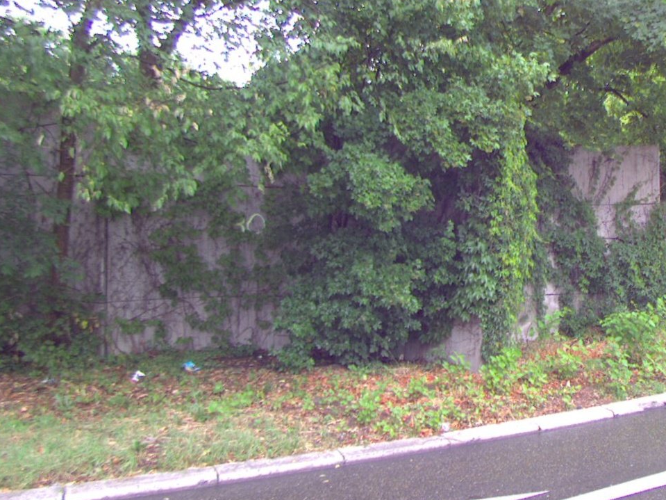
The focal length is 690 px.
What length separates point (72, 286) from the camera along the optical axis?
30.6 feet

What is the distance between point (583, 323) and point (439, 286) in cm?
387

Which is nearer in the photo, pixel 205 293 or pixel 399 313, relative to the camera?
pixel 399 313

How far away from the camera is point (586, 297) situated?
1123 cm

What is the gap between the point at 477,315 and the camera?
321 inches

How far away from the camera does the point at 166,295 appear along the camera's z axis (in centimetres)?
968

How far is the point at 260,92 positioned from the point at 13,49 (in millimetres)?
2004

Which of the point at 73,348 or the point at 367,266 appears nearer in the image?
the point at 367,266

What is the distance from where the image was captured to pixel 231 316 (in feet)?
33.1

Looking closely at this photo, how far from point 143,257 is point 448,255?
4073 millimetres

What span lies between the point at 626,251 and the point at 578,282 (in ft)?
3.19

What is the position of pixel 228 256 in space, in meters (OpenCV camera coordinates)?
(-1.40, 0.09, 9.96)

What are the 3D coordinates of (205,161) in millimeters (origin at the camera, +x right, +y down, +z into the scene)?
(-1144, -784, 6673)

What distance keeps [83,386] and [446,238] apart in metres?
3.98

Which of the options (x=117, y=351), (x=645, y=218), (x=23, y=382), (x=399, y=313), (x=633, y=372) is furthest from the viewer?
(x=645, y=218)

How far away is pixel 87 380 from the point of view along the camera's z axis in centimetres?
779

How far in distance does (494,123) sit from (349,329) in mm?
2991

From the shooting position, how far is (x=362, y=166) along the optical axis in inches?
272

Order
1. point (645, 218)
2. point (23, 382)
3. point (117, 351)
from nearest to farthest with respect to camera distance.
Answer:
1. point (23, 382)
2. point (117, 351)
3. point (645, 218)

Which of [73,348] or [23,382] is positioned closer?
[23,382]

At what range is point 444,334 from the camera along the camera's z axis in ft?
28.7

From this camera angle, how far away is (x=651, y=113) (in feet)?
41.0

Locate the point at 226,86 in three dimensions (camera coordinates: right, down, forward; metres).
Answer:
(-0.98, -1.50, 6.89)
